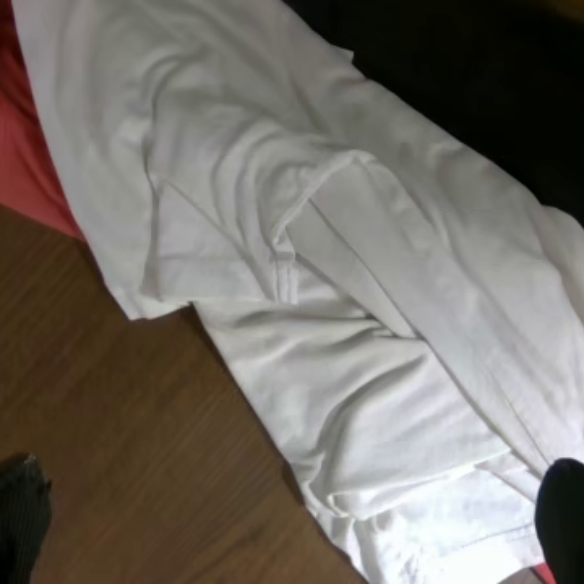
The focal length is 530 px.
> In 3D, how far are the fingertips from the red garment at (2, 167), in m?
Something like 0.270 meters.
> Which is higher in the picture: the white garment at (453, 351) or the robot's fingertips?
The white garment at (453, 351) is higher in the picture.
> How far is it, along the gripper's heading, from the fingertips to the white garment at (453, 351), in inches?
Still 6.7 inches.
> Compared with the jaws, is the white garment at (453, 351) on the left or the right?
Going by the photo, right.
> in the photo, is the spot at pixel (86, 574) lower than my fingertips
Yes.
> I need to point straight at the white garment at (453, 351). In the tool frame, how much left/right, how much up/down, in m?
You'd move 0.084 meters right and 0.074 meters down.
